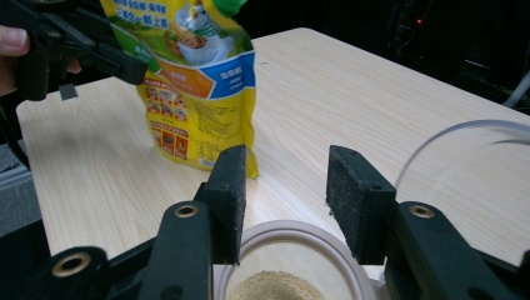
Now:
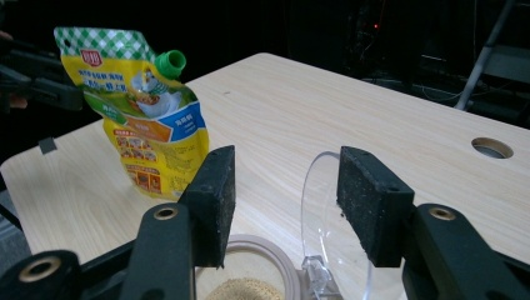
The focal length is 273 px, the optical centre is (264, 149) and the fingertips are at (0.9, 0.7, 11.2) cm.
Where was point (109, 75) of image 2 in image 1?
[149, 5]
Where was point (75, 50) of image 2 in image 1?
out of view
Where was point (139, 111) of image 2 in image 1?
[178, 56]
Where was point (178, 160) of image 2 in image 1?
[213, 123]
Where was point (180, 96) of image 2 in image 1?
[232, 43]
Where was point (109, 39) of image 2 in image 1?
out of view
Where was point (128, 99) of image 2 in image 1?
[167, 38]
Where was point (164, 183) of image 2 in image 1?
[192, 148]
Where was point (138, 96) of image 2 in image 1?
[180, 36]
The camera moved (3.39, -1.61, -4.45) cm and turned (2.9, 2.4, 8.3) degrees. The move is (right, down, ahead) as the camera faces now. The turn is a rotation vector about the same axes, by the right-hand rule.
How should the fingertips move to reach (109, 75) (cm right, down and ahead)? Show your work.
Match in image 1: (149, 5)
Lens distortion: small
Without the rotation = (149, 5) rotated by (-2.9, -2.4, -8.3) degrees = (120, 38)
Disparity in y = 38 − 75 = -37 px
Pixels from centre = 38 − 149 = -111 px
Depth = (focal length × move down − pixels from centre × move ahead) / disparity = (273 × (-1.61) − (-111) × (-4.45)) / (-37) = (-439.53 − 493.95) / (-37) = -933.48 / (-37) = 25.2 cm
Right of the camera ≈ -14.5 cm
Down from the camera ≈ -6.9 cm
From the fingertips = (right, down, depth) − fingertips = (-14.5, -6.9, 25.2) − (0.9, 0.7, 11.2) = (-15.4, -7.6, 14.0) cm
Would the fingertips close on that exact spot? no
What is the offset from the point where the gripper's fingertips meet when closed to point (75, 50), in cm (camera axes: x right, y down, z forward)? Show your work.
Match in image 1: out of view, so can't triangulate
Depth by eye ≈ 24.8 cm
Right of the camera ≈ -17.4 cm
Down from the camera ≈ -9.1 cm
From the fingertips = (right, down, depth) − fingertips = (-17.4, -9.1, 24.8) − (0.9, 0.7, 11.2) = (-18.3, -9.8, 13.6) cm
Would the fingertips close on that exact spot? no
